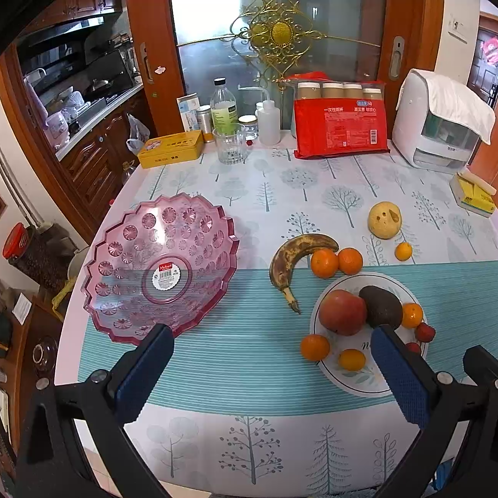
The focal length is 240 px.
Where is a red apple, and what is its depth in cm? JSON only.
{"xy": [342, 315], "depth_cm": 29.1}
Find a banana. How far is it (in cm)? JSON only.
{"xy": [305, 244], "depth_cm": 38.2}
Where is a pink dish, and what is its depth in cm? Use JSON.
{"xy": [154, 268], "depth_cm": 39.1}
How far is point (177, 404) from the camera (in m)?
0.269
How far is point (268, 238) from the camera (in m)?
0.424
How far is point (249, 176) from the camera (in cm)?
53.1
